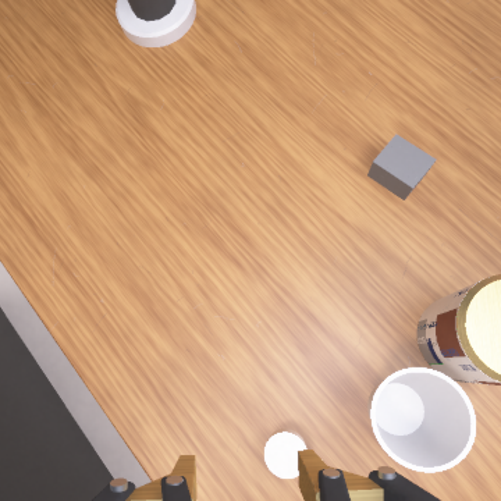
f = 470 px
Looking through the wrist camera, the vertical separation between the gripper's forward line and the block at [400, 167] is 14.1 centimeters up.
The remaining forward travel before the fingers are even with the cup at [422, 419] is 24.1 centimeters.
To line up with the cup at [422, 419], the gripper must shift right.
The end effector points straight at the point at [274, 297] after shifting 5.2 centimeters to the right and 2.3 centimeters up.
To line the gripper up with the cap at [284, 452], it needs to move 5.1 centimeters to the right.
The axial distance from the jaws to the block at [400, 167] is 26.9 centimeters.
